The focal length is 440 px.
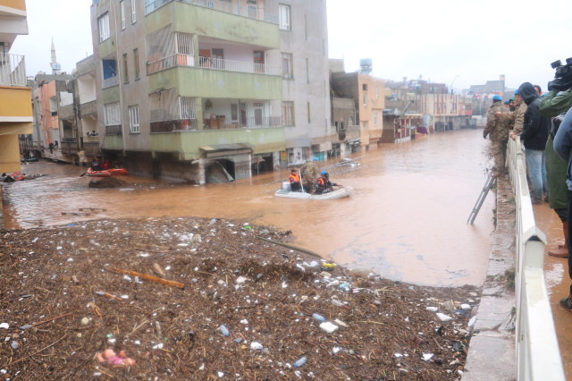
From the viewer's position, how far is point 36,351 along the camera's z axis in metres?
4.33

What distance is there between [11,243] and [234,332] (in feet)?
15.5

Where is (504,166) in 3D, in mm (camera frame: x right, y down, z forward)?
(5350, -580, 10852)

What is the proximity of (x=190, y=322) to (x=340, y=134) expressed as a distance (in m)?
33.1

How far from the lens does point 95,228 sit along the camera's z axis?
28.9ft

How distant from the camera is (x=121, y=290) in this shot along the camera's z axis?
18.0 feet

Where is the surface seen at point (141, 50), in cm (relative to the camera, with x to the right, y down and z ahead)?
(-759, -736, 2331)

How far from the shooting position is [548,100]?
489 centimetres

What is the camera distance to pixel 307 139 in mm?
30234

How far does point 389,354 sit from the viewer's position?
14.7 ft

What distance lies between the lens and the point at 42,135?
146 feet

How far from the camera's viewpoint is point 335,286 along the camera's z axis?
20.4 ft

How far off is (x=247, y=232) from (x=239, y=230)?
0.16 metres

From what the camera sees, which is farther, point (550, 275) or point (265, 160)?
point (265, 160)

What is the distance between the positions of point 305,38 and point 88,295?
1092 inches

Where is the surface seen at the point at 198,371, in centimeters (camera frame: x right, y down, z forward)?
(-82, 171, 419)

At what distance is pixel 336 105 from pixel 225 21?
16.1m

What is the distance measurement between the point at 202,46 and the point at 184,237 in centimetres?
1757

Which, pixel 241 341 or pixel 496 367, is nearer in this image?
pixel 496 367

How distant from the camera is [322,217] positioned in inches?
508

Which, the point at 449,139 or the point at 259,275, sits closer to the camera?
the point at 259,275

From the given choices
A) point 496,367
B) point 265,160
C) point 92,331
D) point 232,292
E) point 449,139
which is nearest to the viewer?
point 496,367

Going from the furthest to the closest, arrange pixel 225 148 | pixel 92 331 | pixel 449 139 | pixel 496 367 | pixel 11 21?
pixel 449 139, pixel 225 148, pixel 11 21, pixel 92 331, pixel 496 367
